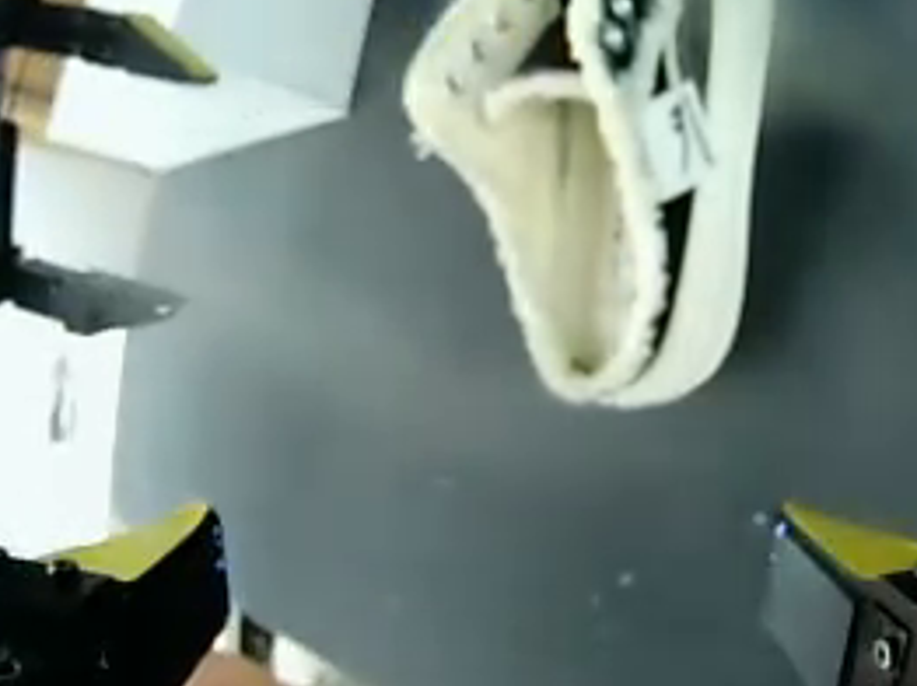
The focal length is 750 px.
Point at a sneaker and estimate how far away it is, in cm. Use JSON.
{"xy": [589, 89], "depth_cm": 22.8}
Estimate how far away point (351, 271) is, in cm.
45.8
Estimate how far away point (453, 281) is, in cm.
39.2
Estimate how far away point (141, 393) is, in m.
0.684
